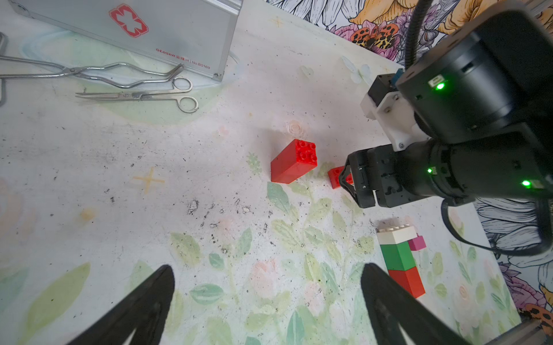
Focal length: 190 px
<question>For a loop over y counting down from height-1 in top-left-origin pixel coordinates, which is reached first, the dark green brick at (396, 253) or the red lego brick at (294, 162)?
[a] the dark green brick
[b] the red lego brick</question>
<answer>a</answer>
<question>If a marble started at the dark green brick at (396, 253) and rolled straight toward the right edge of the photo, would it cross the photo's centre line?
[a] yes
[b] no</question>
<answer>b</answer>
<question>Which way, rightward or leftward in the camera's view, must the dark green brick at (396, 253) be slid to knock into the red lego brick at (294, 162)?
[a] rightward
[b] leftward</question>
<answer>b</answer>
